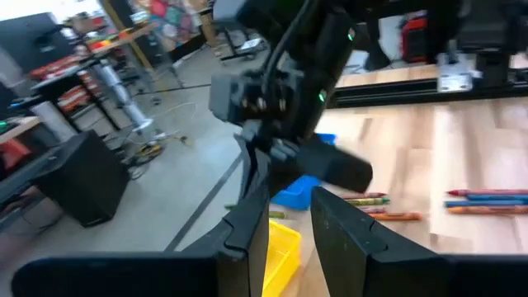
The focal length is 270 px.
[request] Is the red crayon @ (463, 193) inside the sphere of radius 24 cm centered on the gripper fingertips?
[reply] nope
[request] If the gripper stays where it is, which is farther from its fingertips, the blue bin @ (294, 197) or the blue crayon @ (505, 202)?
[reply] blue crayon
